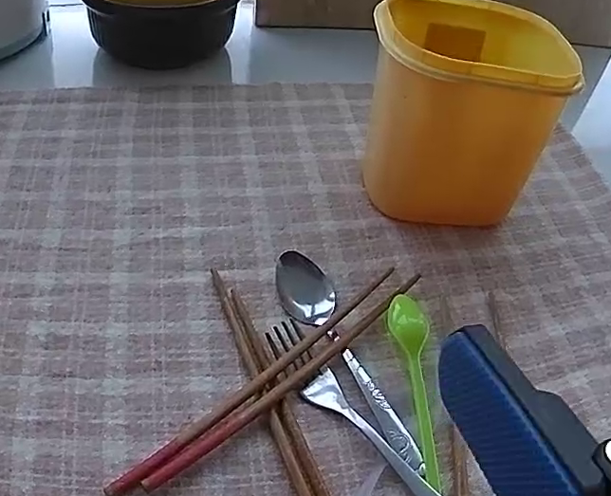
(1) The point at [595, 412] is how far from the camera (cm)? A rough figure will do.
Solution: 34 centimeters, roughly.
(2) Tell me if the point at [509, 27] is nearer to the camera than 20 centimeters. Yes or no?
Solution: No.
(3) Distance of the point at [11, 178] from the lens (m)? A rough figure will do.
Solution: The point at [11, 178] sits about 0.40 meters away.
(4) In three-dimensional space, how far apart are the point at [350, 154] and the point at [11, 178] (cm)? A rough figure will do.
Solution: Straight line: 28 centimeters.
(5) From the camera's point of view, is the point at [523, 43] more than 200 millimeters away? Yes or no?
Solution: Yes.
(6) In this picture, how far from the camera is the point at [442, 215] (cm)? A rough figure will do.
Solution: It's roughly 43 centimeters from the lens.
